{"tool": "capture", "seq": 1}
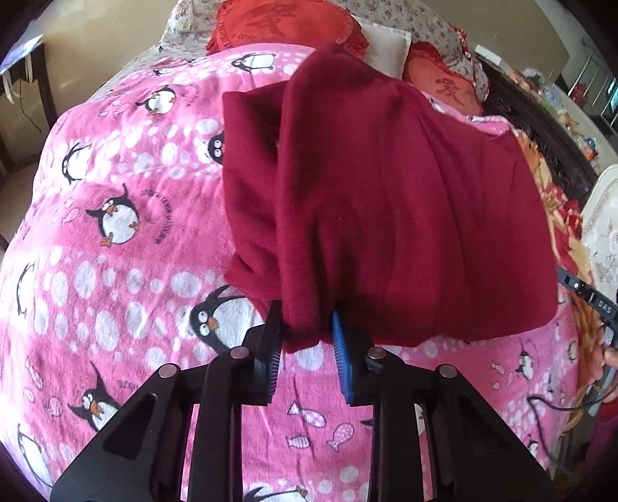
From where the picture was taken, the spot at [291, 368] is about 14 cm away.
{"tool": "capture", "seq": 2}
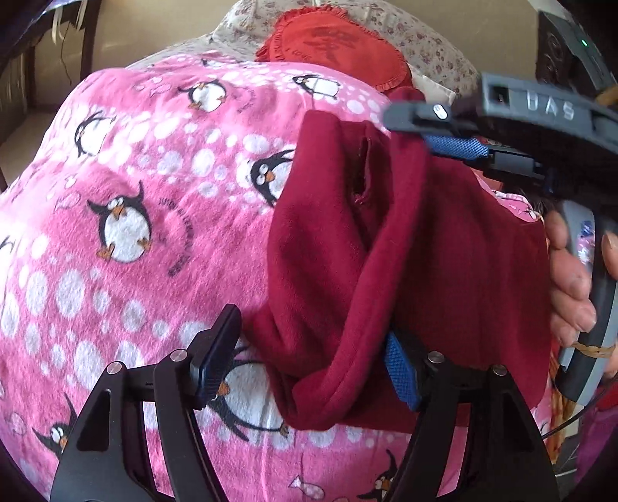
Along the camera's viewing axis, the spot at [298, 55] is 44 cm out.
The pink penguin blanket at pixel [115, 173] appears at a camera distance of 12 cm.
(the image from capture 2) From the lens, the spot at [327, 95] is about 20 cm away.
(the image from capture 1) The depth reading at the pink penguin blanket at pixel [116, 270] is 12 cm.
